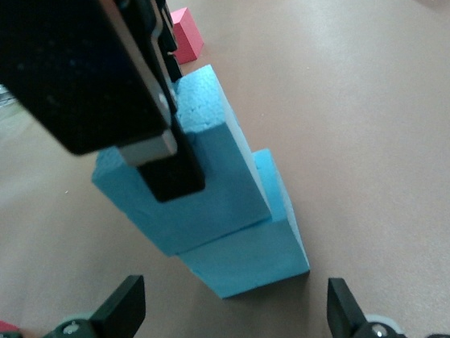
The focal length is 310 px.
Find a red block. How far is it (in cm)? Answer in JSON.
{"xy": [188, 38], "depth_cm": 46.1}
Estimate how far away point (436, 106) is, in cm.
25.8
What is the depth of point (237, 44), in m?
0.47
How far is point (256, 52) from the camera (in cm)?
43.2
